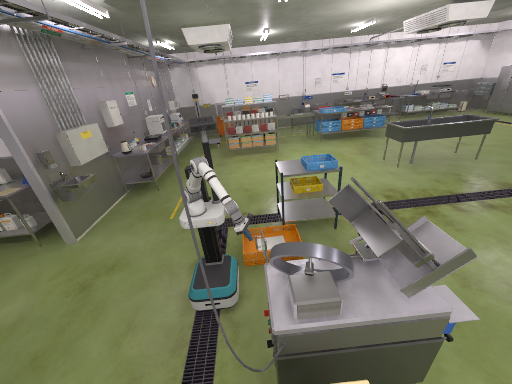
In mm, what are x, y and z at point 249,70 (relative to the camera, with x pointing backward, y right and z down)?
(-8407, -250, -4667)

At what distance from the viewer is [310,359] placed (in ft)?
3.59

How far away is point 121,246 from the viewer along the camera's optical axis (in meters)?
3.08

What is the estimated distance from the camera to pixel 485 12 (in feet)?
15.46

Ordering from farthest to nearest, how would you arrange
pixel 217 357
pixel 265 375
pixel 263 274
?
pixel 263 274 → pixel 217 357 → pixel 265 375

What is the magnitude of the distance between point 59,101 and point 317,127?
6.37 m

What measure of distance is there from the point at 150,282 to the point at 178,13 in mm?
4295

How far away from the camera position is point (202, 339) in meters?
1.86

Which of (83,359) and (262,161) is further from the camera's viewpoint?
(262,161)

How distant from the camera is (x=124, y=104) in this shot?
16.243 feet

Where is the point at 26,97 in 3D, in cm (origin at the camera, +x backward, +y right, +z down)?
(-273.3, -286.6, -118.0)

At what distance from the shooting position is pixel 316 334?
40.10 inches

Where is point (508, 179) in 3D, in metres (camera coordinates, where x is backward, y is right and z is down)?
(-3.804, 4.389, -0.217)

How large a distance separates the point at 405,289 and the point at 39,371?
8.865 ft

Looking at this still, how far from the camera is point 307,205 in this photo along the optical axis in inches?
126.03

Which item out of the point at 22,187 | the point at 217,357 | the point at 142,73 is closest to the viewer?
the point at 217,357

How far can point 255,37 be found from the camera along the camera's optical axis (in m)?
6.51

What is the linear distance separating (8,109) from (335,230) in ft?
13.83

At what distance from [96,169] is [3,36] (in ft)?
6.30

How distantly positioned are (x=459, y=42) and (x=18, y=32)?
12.71m

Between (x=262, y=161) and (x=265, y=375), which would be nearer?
(x=265, y=375)

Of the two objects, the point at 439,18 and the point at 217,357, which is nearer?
the point at 217,357

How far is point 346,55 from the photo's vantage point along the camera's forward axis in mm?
8367
